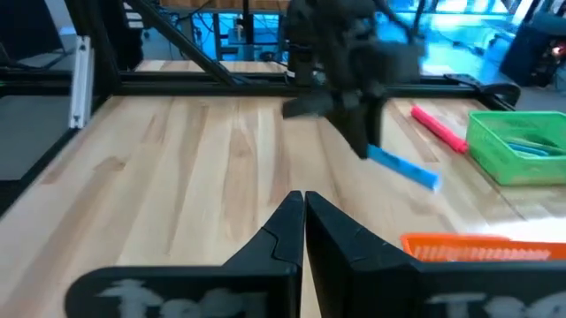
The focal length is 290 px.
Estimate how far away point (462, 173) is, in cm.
39.8
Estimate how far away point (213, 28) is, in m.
2.582
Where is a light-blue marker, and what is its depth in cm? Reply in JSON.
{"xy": [376, 153], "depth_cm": 34.7}
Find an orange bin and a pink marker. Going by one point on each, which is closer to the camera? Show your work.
Orange bin: at (431, 246), depth ~ 24.5 cm
Pink marker: at (456, 142), depth ~ 43.5 cm
Comparison: 24.5 < 43.5
Answer: orange bin
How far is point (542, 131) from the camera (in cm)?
44.0
